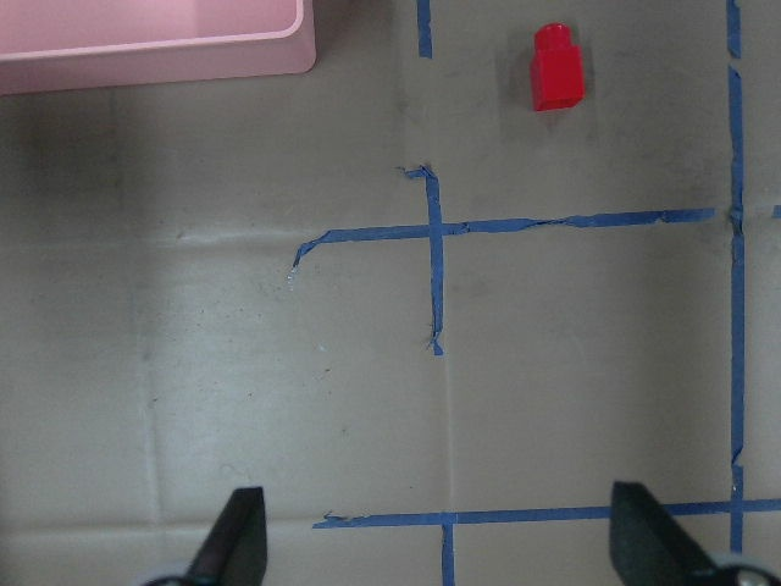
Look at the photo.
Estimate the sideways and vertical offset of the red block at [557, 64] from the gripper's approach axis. The gripper should go 106 mm right and 195 mm up.
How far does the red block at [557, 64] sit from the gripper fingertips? I'd put it at 354 mm.
